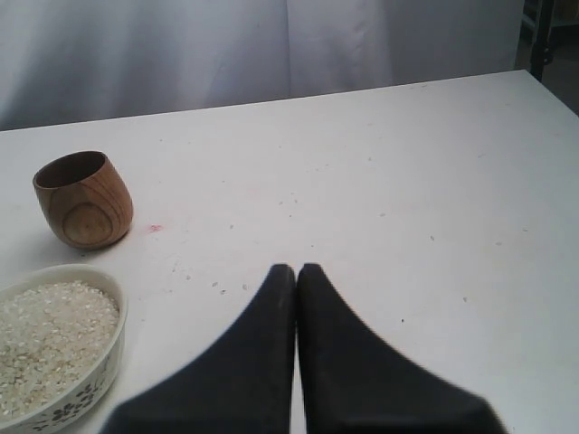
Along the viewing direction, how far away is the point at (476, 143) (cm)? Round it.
~52 centimeters
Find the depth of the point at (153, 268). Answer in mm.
~401 millimeters
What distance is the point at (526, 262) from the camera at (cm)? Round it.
~36 centimeters
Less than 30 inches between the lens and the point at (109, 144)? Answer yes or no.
Yes
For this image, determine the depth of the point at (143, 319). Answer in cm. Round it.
~35 centimeters
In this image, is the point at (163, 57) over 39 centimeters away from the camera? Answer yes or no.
Yes
